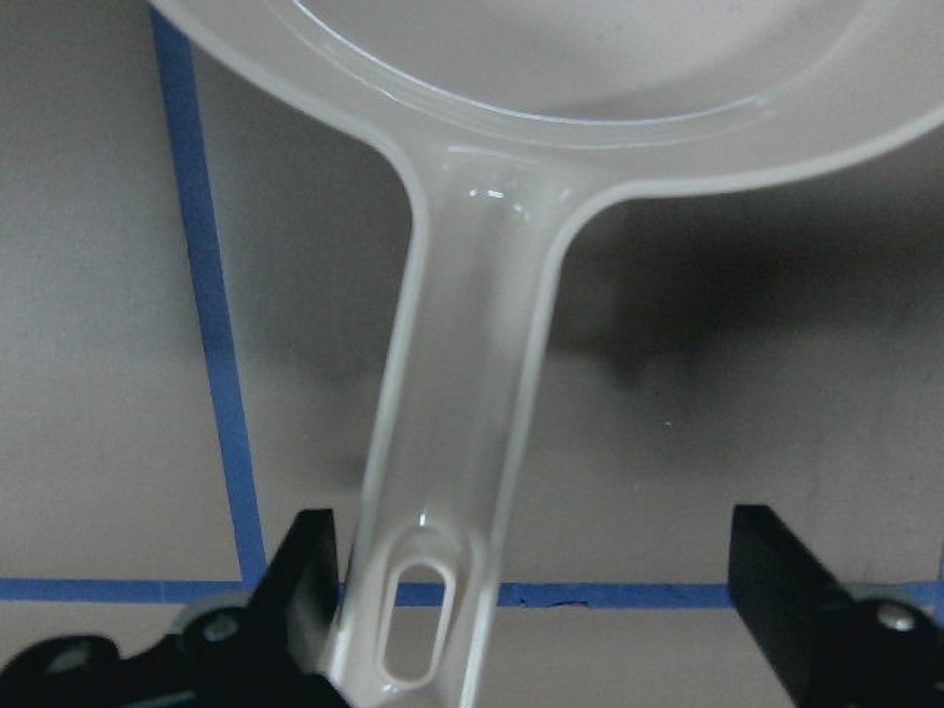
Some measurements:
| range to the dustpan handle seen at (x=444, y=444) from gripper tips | 2.8 cm |
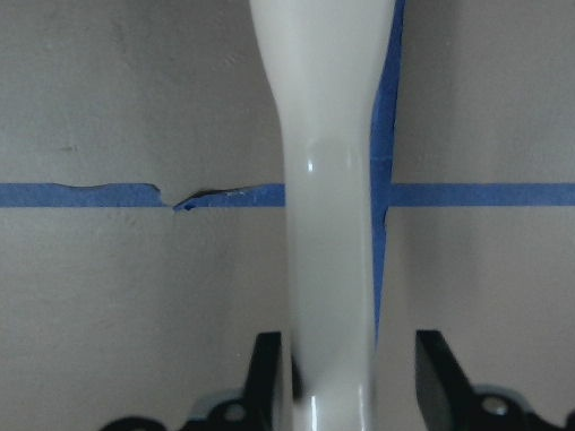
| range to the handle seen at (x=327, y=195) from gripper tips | 5.9 cm |
